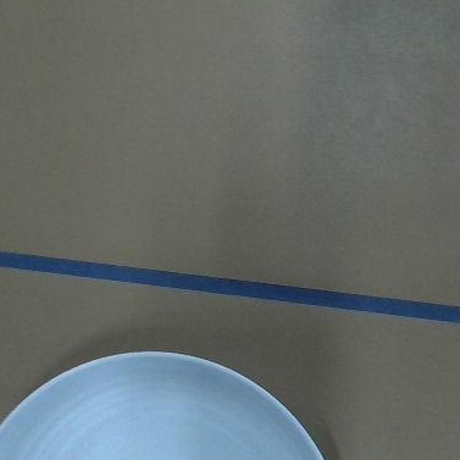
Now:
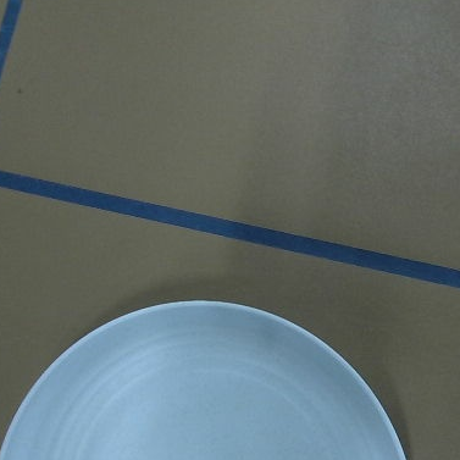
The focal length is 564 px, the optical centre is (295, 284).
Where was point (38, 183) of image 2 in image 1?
out of view
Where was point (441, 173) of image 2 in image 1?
[348, 208]
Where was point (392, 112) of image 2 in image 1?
[299, 156]
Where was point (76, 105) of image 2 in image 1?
[4, 175]
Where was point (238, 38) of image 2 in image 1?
[150, 98]
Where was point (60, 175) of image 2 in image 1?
out of view
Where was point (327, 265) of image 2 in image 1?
[253, 303]
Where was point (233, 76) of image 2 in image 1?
[149, 134]
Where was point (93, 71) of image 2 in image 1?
[17, 141]
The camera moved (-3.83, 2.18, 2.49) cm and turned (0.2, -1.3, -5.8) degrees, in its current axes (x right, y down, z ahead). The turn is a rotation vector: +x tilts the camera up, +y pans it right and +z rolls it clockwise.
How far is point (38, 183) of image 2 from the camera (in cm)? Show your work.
Same point in image 1: out of view, so can't triangulate
Depth by eye ≈ 34.7 cm
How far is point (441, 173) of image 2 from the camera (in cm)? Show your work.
Same point in image 1: (348, 208)
Lens distortion: small
With the camera's turn undone = (348, 208) rotated by (-0.2, 1.3, 5.8) degrees = (368, 216)
Shift in x = 368 - 441 = -73 px
Pixels from centre = 368 - 295 = 73 px
Depth = (focal length · move right - pixels from centre · move ahead) / shift = (564 · (-3.83) - 73 · 2.49) / (-73) = (-2160.12 - 181.77) / (-73) = -2341.89 / (-73) = 32.1 cm
